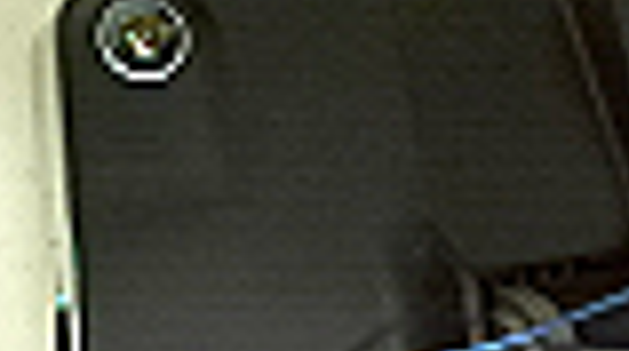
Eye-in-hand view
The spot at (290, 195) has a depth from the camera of 0.455 m.
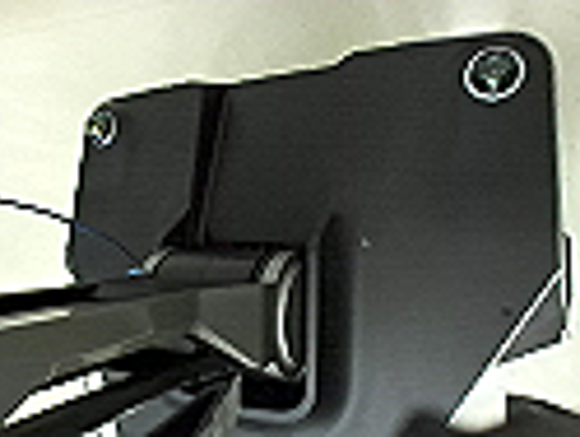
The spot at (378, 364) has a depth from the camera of 0.410 m.
